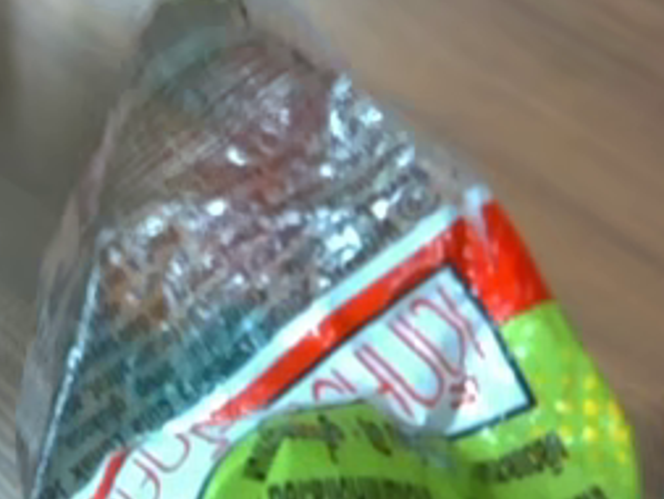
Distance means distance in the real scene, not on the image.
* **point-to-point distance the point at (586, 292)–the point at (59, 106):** 10 inches.
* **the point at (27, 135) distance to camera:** 17 inches.
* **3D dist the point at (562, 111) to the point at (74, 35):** 9 inches.
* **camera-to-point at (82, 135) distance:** 17 inches.
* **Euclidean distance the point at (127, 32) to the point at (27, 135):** 3 inches.
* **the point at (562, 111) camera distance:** 15 inches.
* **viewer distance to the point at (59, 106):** 17 inches.
